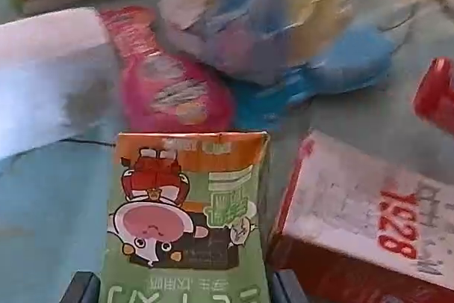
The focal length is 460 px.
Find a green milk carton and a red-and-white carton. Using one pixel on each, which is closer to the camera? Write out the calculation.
Green milk carton: pixel (182, 288), depth ≈ 11.1 cm
Red-and-white carton: pixel (389, 233), depth ≈ 13.1 cm
Comparison: 11.1 < 13.1
Closer: green milk carton
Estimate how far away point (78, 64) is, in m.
0.165
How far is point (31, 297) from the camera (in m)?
0.150
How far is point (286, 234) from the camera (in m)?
0.132
